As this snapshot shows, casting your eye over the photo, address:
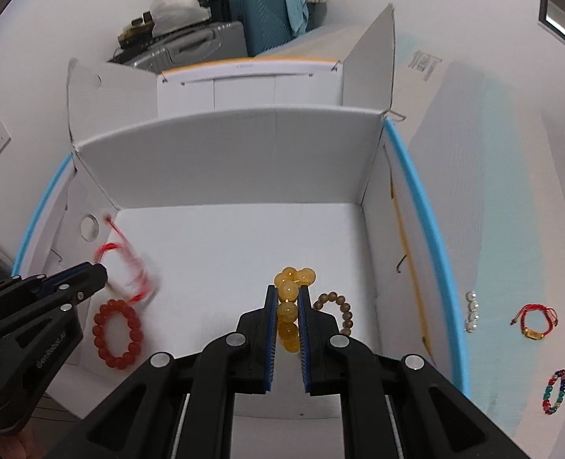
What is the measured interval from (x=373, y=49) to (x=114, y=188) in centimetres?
34.4

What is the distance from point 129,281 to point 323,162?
0.24 m

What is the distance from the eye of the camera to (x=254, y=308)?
0.21 m

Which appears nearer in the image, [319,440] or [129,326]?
[319,440]

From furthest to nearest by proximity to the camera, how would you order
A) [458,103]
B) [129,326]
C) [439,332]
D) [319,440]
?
[458,103] > [129,326] > [319,440] > [439,332]

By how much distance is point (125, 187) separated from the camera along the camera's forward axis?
254 millimetres

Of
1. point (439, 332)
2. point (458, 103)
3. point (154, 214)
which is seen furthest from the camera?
point (458, 103)

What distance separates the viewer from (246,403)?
16.6 centimetres

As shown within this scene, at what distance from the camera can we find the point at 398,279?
159 millimetres

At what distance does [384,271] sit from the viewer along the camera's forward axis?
0.628ft

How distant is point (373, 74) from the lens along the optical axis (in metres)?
0.20

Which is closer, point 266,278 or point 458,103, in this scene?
point 266,278

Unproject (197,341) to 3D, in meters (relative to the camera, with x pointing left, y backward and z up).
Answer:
(0.079, -0.196, -0.102)

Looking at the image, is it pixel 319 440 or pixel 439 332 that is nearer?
pixel 439 332

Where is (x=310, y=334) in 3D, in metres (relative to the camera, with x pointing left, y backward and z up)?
(-0.009, -0.079, -0.037)

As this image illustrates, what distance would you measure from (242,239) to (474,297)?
0.26 meters

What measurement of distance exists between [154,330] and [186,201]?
153 mm

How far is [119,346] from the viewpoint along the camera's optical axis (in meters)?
0.19

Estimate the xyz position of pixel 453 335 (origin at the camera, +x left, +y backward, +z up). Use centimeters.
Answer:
(-8.0, -8.5, -5.0)

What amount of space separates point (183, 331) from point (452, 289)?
0.22 m

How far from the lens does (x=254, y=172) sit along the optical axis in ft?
0.78

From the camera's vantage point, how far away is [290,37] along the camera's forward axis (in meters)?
0.79

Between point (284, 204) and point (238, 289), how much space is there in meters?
0.11
